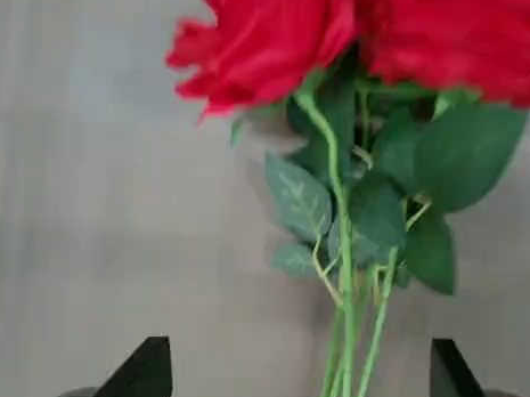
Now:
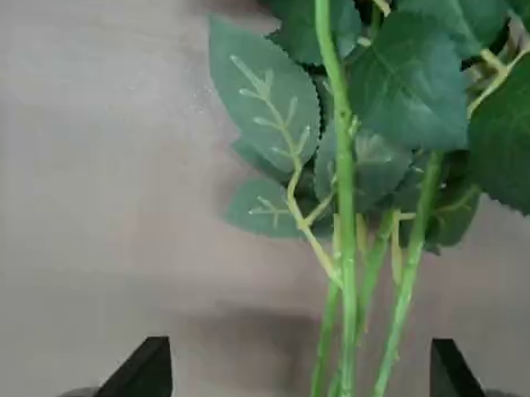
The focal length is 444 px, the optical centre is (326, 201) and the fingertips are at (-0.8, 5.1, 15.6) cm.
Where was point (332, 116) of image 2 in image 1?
[339, 214]
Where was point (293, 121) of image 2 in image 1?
[316, 209]
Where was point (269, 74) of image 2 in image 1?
[301, 185]
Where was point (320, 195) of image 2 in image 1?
[332, 256]
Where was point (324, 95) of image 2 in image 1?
[334, 201]
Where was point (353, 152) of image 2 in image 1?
[350, 236]
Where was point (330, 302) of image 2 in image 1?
[337, 318]
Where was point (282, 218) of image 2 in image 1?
[307, 267]
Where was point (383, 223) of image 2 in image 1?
[369, 271]
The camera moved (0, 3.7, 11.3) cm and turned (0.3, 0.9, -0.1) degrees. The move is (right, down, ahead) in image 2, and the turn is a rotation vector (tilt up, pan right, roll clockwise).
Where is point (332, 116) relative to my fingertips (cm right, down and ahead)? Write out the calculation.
Match in image 1: (339, 214)
Lens distortion: small
With the camera's turn undone = (339, 214) rotated by (-0.3, -0.9, 0.1) degrees = (332, 216)
Shift in y = 216 - 116 = 100 px
Pixels from centre = 216 - 201 = 15 px
Depth = (focal length × move down - pixels from centre × move ahead) / shift = (444 × 3.7 - 15 × 11.3) / 100 = (1642.8 - 169.5) / 100 = 1473.3 / 100 = 14.7 cm
Right of the camera = (x - centre x) × depth / focal length = (332 - 326) × 14.7 / 444 = 0.2 cm
Down from the camera = (y - centre y) × depth / focal length = (116 - 201) × 14.7 / 444 = -2.8 cm
From the fingertips = (right, down, depth) - fingertips = (0.2, -2.8, 14.7) - (-0.8, 5.1, 15.6) = (1.0, -7.9, -0.9) cm
Between the fingers? no
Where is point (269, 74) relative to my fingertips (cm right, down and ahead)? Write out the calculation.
Match in image 1: (301, 185)
Lens distortion: small
With the camera's turn undone = (301, 185) rotated by (-0.3, -0.9, 0.1) degrees = (294, 187)
Shift in y = 187 - 74 = 113 px
Pixels from centre = 187 - 201 = -14 px
Depth = (focal length × move down - pixels from centre × move ahead) / shift = (444 × 3.7 - (-14) × 11.3) / 113 = (1642.8 - (-158.2)) / 113 = 1801 / 113 = 15.9 cm
Right of the camera = (x - centre x) × depth / focal length = (269 - 326) × 15.9 / 444 = -2.0 cm
Down from the camera = (y - centre y) × depth / focal length = (74 - 201) × 15.9 / 444 = -4.5 cm
From the fingertips = (right, down, depth) - fingertips = (-2.0, -4.5, 15.9) - (-0.8, 5.1, 15.6) = (-1.2, -9.6, 0.3) cm
Between the fingers? no
